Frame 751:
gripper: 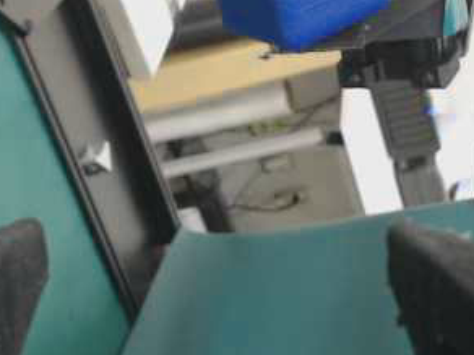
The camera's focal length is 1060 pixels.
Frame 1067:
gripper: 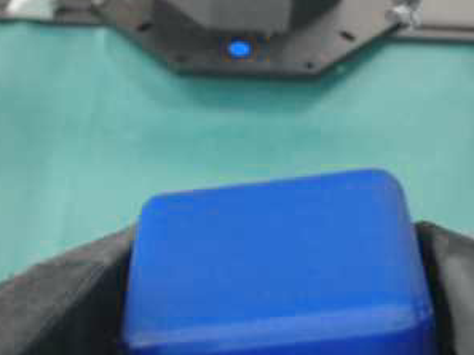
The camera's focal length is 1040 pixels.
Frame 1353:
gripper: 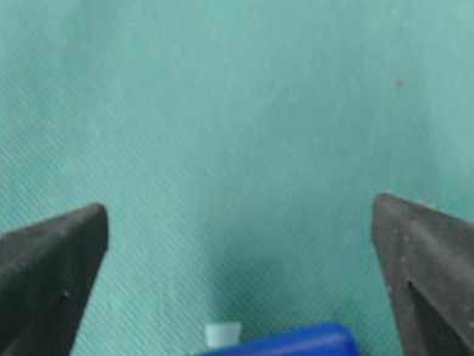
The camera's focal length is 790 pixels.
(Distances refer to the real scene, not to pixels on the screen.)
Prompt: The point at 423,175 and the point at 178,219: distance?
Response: 62 mm.

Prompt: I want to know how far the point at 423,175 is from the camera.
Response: 197 mm.

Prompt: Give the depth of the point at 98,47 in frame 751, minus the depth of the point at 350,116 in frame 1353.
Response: 669 mm.

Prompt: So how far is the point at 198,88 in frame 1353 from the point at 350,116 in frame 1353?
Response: 40 mm.

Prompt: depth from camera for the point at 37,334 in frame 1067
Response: 104 mm.

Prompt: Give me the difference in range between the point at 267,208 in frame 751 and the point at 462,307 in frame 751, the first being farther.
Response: 2166 mm.

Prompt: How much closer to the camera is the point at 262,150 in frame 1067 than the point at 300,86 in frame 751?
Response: 1461 mm.

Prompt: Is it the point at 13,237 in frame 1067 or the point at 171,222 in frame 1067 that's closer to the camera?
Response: The point at 171,222 in frame 1067.

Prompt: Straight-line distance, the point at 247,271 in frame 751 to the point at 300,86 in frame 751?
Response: 1204 mm.

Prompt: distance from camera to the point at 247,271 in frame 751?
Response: 881 mm.

